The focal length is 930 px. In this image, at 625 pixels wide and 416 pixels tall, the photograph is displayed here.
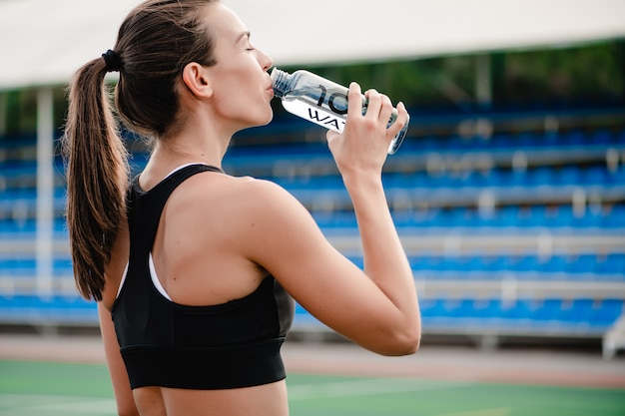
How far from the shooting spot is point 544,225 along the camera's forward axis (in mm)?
11305

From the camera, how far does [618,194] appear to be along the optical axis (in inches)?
449

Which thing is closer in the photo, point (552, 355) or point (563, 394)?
point (563, 394)

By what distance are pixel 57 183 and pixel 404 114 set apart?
1499 centimetres

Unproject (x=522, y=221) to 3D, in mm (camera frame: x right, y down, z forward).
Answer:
(2590, 172, 11430)

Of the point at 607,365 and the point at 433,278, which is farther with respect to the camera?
the point at 433,278

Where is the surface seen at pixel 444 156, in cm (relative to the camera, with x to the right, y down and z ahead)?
(185, -73, 1298)

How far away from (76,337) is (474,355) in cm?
563

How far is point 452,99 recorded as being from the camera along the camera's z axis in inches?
878

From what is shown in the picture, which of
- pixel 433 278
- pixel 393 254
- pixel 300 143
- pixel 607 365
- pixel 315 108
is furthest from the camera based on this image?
pixel 300 143

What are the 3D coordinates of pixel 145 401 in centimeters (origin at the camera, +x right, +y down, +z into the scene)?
(-31, 36, 170)

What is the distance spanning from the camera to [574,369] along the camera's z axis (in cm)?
916

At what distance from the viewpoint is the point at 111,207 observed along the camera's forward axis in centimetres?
172

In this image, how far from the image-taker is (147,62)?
172 cm

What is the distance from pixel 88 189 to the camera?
173 cm

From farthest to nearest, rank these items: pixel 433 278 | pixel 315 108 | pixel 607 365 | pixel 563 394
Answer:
pixel 433 278
pixel 607 365
pixel 563 394
pixel 315 108

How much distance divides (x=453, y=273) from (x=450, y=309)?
0.46 metres

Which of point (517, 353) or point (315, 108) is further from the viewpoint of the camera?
point (517, 353)

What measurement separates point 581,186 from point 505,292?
69.1 inches

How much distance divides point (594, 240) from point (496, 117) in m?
3.11

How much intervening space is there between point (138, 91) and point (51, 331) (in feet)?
39.8

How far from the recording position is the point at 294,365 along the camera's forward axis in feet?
32.0

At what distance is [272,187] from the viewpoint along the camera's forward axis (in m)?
1.55
